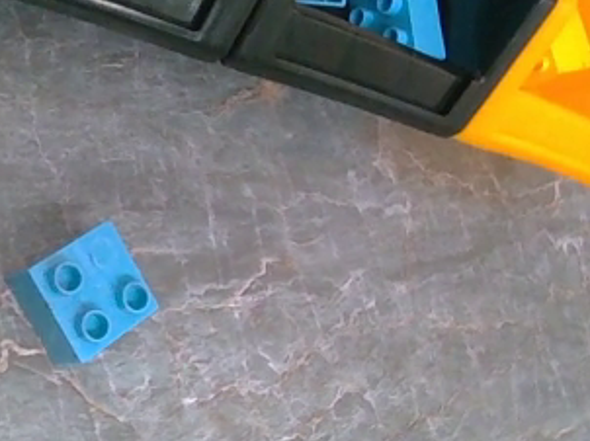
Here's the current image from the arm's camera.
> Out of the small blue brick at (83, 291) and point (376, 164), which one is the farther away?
Point (376, 164)
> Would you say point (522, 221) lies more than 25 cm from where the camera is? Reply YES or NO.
YES
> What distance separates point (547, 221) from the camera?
42.7 cm
